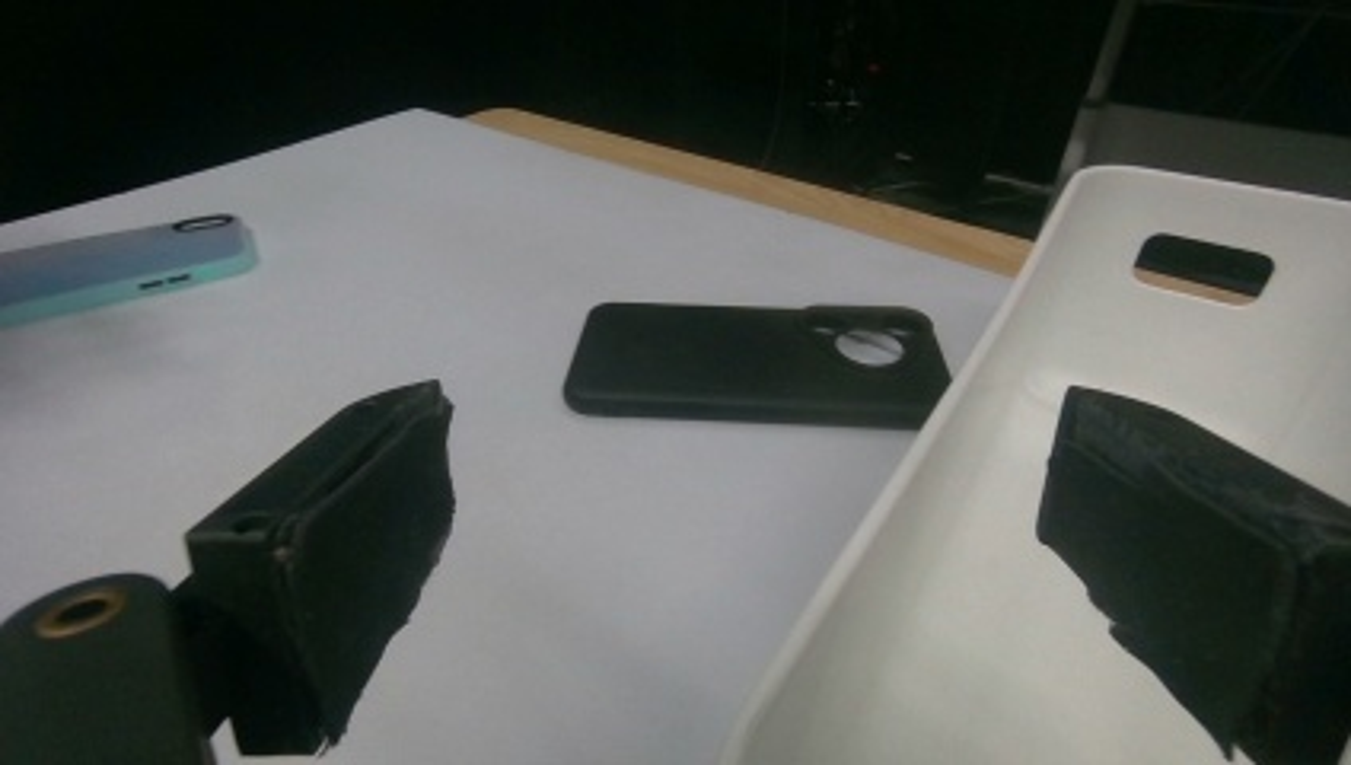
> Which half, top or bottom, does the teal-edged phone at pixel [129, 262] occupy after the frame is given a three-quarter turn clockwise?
bottom
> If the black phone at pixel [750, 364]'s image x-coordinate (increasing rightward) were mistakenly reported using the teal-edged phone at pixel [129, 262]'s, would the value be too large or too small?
too small
